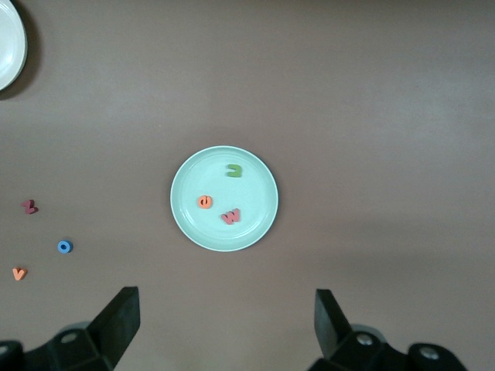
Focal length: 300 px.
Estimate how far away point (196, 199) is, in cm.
57.1
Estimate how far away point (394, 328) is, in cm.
60.4
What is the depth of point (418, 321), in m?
0.60
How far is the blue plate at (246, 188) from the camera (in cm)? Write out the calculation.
Physical size ≈ 19.9 cm
Opposite edges: (170, 199), (278, 199)
Size in pixels = 278 − 170 = 108 px
Depth = focal length × physical size / size in pixels = 300 × 19.9 / 108 = 55.3 cm
